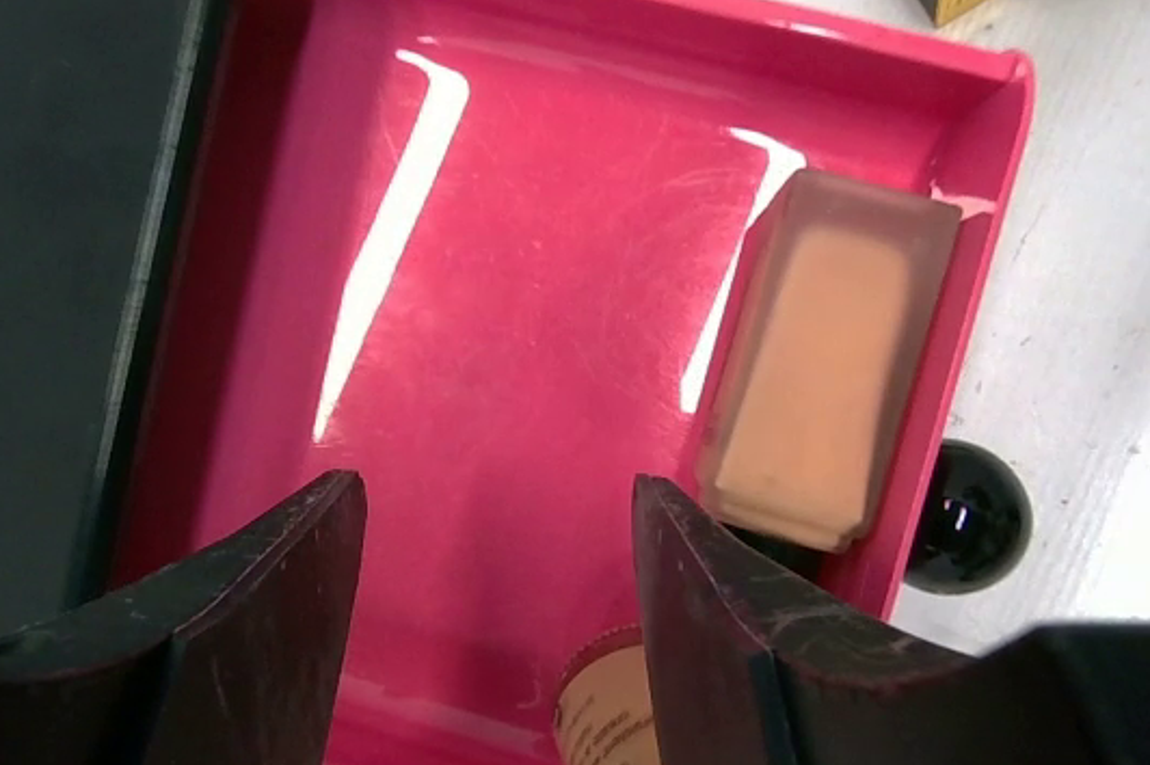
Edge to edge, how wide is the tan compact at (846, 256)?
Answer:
Looks like 3.4 cm.
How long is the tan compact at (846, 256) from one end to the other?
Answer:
It comes to about 6.9 cm.
